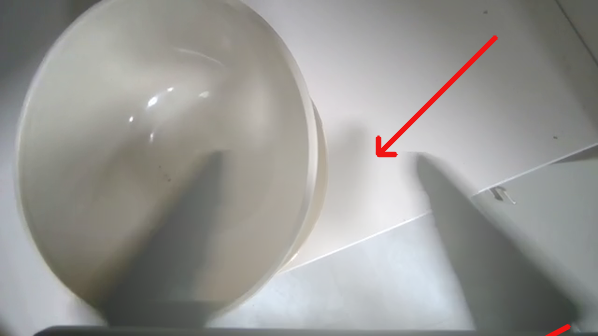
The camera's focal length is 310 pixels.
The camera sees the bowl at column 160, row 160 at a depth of 0.17 m.
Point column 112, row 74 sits 0.15 m from the camera.
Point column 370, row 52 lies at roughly 0.19 m from the camera.
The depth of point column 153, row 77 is 0.16 m.
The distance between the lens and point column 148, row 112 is 0.17 m.
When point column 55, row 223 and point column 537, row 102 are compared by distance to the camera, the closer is point column 55, row 223.
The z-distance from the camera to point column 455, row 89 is 0.18 m.
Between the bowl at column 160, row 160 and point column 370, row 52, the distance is 0.14 m.
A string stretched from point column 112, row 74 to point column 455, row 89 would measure 0.18 m.
